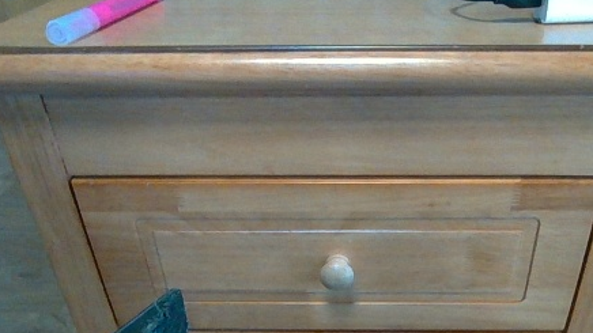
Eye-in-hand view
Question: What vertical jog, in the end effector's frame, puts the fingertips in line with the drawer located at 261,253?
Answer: down by 17.9 centimeters

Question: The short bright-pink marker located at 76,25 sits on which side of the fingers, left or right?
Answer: left

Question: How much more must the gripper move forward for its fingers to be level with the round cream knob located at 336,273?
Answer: about 23.5 centimeters

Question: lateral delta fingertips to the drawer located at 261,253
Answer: left by 7.8 centimeters

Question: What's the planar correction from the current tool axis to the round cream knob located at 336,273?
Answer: left by 2.2 centimeters / down by 18.8 centimeters

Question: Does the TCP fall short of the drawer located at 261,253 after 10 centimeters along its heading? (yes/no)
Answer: yes

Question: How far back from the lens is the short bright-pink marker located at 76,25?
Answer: about 33.6 centimeters

